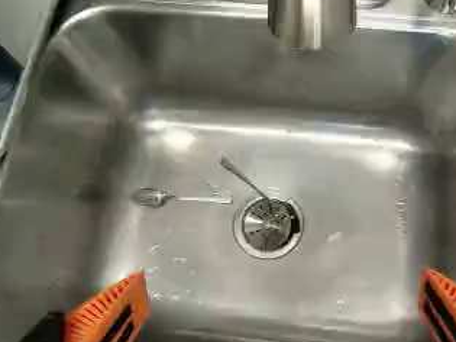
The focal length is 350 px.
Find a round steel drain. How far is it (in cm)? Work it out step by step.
Pixel: (269, 225)
Opposite edges: (235, 225), (301, 232)
Size in the image = √((301 − 235)² + (232 − 225)²) = 66 px
Physical size ≈ 10.4 cm
Distance from the camera = focal length × physical size / size in the image = 350 × 10.4 / 66 = 55.2 cm
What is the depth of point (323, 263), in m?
0.524
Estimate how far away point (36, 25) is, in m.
0.402
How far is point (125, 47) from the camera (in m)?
0.460
